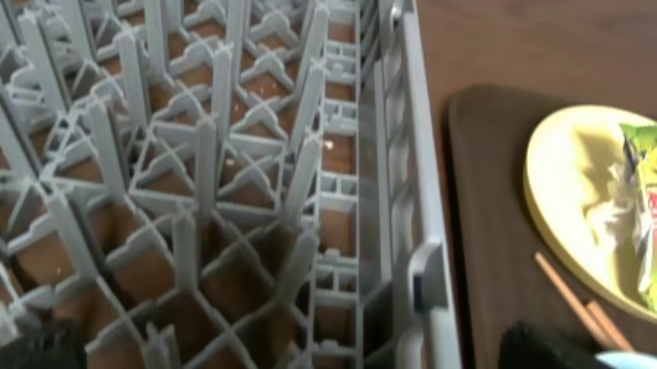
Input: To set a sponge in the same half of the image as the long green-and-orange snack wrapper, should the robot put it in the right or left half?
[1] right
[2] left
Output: 1
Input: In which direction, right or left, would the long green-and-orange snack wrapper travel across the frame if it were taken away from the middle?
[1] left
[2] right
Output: 2
